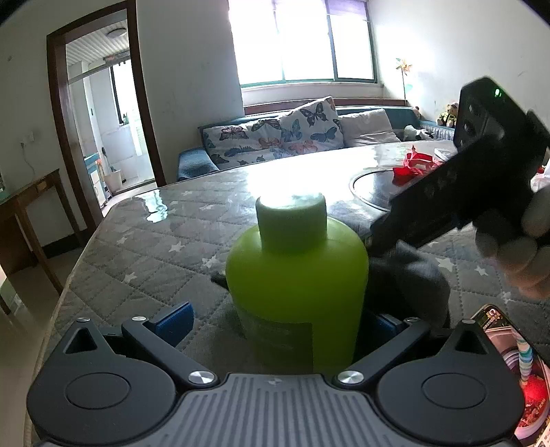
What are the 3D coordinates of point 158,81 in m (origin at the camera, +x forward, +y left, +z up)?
(1.503, 0.893, 1.232)

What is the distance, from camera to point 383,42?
2206 mm

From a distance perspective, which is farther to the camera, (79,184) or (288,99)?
(288,99)

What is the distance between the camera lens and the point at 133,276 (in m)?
0.27

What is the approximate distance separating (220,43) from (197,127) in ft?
2.37

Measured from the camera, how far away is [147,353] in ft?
0.23

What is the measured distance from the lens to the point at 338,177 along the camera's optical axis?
0.46 metres

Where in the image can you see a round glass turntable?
(371,186)

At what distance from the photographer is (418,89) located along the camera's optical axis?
211.1cm

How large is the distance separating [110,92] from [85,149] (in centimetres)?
98.6

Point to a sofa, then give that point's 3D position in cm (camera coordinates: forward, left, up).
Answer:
(292, 138), at (179.8, -12.1, 79.0)

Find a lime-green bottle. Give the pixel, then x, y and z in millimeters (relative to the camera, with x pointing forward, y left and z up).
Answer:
(296,275), at (89, -7, -11)

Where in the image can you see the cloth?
[413,275]

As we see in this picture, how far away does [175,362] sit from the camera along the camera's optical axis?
2.67 inches

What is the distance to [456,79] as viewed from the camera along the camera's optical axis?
63.45 inches

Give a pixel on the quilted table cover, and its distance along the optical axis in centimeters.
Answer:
(155,254), 30.4 centimeters

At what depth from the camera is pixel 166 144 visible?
175.9 cm

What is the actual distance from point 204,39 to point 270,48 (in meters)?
1.06

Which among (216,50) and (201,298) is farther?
(216,50)

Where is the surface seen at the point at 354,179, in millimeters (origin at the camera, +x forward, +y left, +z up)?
(448, -144, 119)

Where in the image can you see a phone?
(509,361)

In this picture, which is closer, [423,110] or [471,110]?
[471,110]

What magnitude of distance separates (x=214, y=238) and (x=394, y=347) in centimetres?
27.5
